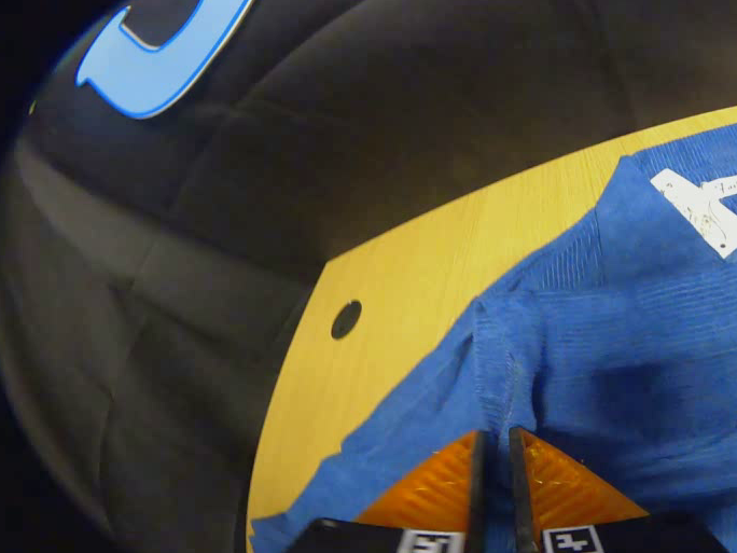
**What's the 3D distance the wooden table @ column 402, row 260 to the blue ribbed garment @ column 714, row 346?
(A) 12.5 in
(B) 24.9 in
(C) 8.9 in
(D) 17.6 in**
(A)

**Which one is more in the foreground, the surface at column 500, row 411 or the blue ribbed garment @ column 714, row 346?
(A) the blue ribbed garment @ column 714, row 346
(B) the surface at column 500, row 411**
(A)

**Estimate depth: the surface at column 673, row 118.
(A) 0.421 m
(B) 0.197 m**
(B)

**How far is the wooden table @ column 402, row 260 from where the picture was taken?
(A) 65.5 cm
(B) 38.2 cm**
(B)

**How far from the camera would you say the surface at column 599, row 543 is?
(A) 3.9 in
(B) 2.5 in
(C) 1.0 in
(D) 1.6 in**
(D)

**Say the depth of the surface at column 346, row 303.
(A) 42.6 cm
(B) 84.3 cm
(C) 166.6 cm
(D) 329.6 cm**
(A)

